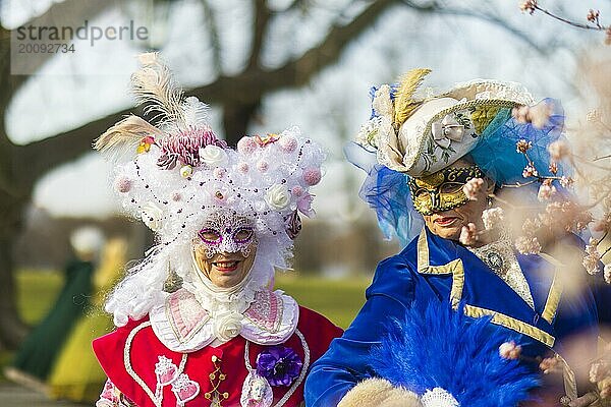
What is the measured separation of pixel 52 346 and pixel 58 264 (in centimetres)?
152

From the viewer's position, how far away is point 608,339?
3.99m

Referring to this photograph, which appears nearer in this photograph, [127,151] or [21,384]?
[127,151]

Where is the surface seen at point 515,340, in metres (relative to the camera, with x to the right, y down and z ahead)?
(0.49, 0.32, 4.85)

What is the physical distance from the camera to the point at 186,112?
6.18 metres

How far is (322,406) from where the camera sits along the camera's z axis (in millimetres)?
4852

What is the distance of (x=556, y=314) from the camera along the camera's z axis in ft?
16.3

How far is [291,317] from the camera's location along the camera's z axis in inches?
246

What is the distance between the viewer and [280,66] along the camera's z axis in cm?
1441

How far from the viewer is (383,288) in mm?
5223

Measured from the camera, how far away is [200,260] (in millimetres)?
6078

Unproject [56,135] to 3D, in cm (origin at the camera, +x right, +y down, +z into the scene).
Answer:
(-172, -47, 1435)

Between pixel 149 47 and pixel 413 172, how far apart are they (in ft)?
29.2

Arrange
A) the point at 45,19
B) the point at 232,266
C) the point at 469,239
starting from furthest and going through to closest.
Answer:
1. the point at 45,19
2. the point at 232,266
3. the point at 469,239

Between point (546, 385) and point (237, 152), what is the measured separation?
1676mm

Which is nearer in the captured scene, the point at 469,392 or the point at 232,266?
the point at 469,392

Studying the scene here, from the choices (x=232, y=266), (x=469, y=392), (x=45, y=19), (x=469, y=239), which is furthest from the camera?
(x=45, y=19)

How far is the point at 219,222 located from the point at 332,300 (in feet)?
24.7

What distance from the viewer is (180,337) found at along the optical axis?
6137 millimetres

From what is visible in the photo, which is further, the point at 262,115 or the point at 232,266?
the point at 262,115

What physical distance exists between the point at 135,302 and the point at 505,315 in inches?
64.7

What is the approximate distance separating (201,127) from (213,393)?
78cm

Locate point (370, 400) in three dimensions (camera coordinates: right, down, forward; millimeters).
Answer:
(143, 437, 4598)
